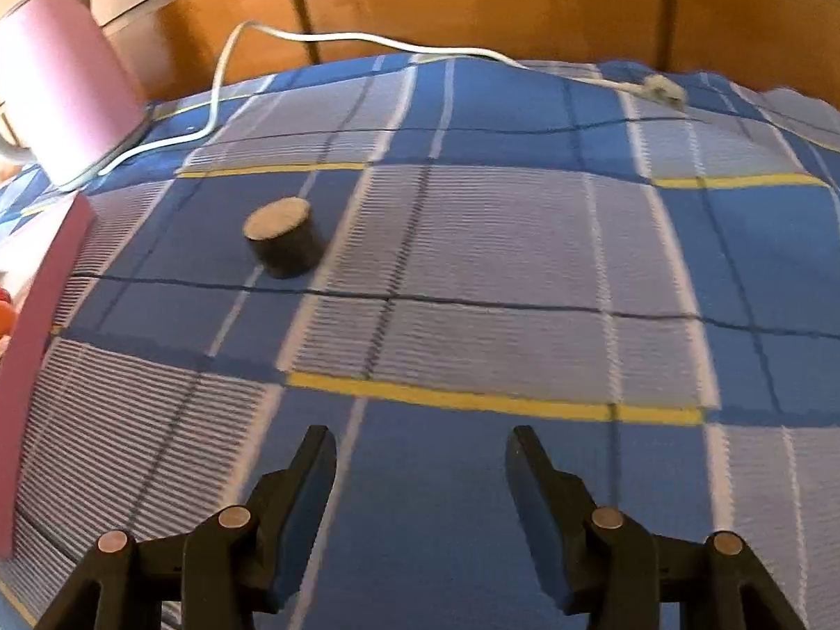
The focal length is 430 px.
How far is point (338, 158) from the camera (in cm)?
27.7
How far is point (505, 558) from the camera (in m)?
0.116
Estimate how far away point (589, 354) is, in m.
0.161
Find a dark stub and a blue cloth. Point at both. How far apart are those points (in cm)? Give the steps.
Dark stub: at (281, 238), depth ≈ 19.2 cm
Blue cloth: at (569, 286), depth ≈ 18.4 cm
Difference in the image plane ≈ 13.4 cm
Depth difference = 19.2 − 18.4 = 0.8 cm
Straight-line distance = √(difference in the image plane² + depth difference²) = √(13.4² + 0.8²) = 13.4 cm
